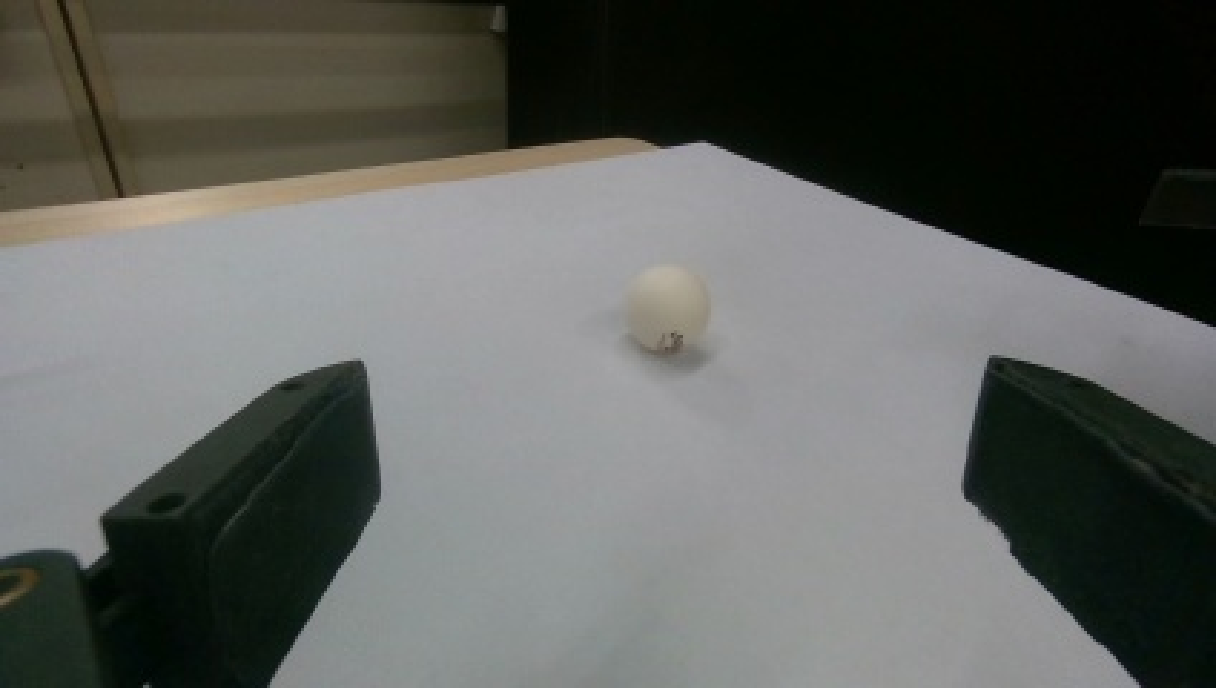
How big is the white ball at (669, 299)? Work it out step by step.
Actual span ~ 3.9 cm
Opposite edges: (669, 265), (669, 351)
Span in pixels = 351 - 265 = 86 px
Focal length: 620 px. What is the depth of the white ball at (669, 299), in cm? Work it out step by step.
Depth = focal length * actual span / span in pixels = 620 * 3.9 / 86 = 28.1 cm
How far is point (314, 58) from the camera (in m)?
1.421
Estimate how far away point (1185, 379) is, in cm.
34.2
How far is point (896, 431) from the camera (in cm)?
26.9
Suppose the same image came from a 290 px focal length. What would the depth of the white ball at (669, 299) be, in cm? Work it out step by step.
Depth = focal length * actual span / span in pixels = 290 * 3.9 / 86 = 13.2 cm
